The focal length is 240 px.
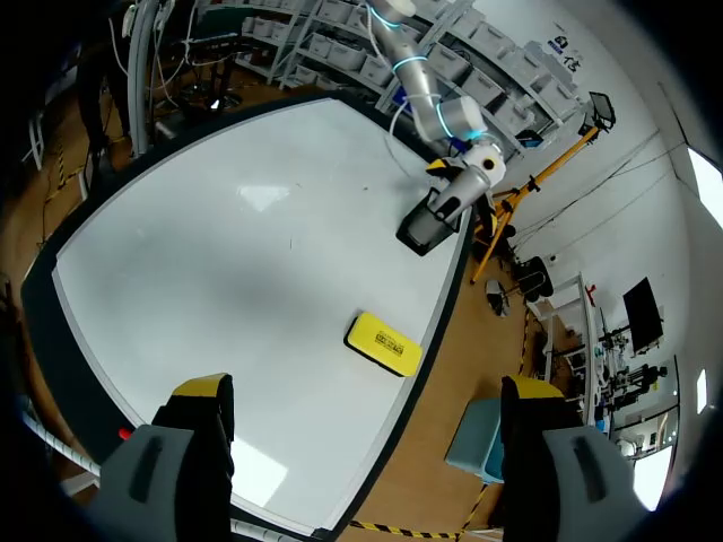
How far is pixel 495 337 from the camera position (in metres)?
1.693

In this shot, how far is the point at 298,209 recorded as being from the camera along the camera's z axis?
37.4 centimetres

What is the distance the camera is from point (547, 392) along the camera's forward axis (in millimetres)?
64

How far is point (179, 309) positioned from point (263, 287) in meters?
0.121

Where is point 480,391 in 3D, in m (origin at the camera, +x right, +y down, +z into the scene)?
(0.792, 0.803, 1.393)

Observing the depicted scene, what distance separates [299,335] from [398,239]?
260mm

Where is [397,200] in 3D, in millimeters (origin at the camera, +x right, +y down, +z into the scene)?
(66, -169, 507)

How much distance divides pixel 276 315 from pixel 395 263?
0.226 m

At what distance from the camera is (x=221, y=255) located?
0.282m

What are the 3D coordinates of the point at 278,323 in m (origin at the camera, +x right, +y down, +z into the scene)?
(-0.113, 0.060, 0.284)

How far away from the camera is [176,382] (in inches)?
7.43

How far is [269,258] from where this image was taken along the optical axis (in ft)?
1.034

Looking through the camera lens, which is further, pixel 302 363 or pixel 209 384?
pixel 302 363

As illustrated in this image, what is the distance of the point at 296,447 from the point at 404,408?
0.166 meters

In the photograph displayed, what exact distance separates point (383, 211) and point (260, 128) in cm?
34.2

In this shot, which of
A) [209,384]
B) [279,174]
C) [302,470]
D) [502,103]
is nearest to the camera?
[209,384]

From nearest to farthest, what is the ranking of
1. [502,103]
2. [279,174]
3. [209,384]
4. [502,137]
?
[209,384] → [279,174] → [502,103] → [502,137]

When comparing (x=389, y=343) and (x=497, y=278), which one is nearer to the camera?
(x=389, y=343)

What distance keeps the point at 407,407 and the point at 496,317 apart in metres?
1.818

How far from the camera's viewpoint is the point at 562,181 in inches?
64.80

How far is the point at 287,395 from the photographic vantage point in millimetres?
249

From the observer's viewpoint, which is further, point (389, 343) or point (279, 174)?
point (279, 174)

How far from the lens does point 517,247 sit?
2406 millimetres
